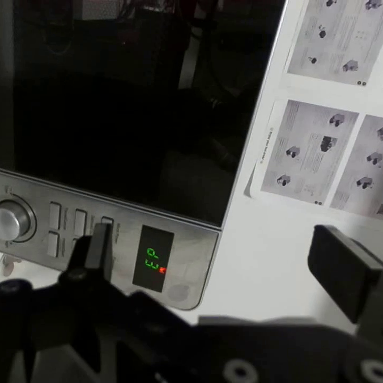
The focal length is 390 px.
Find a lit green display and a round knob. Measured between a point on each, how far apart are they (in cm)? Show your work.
Lit green display: pixel (153, 258), depth ≈ 28.9 cm
Round knob: pixel (9, 220), depth ≈ 30.7 cm
Gap across the image ≈ 11.7 cm
Depth gap = 30.7 − 28.9 = 1.8 cm
Distance = √(gap across the image² + depth gap²) = √(11.7² + 1.8²) = 11.8 cm
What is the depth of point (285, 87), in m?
0.629
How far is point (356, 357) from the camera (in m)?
0.087
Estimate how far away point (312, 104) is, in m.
0.628
